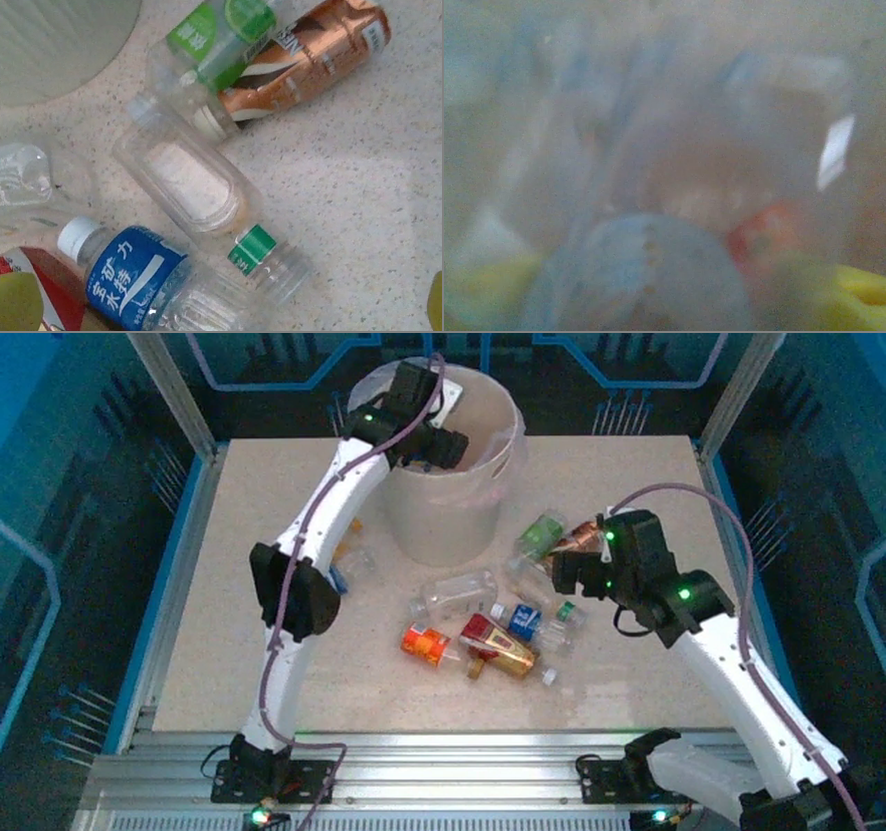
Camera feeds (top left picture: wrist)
Relative to the gripper's fingertips, the copper bottle at x=316, y=51 is positioned 62 mm right, 7 mm up and 218 mm forward.
Moving straight along its axis, the tool tip reaches the level of the small green-banded bottle at x=261, y=252 after 133 mm.
With respect to the fingers, the small green-banded bottle at x=261, y=252 is located on the right.
The arm brings its fingertips to the green-labelled bottle at x=221, y=32 by translating the gripper 7 mm left, 16 mm up and 241 mm forward.
The forward offset of the blue-labelled bottle at x=147, y=286 from the gripper's fingertips along the gripper's axis is 113 mm.
I need to move sideways to line up with the blue-labelled bottle at x=147, y=286, and the move is 52 mm left.
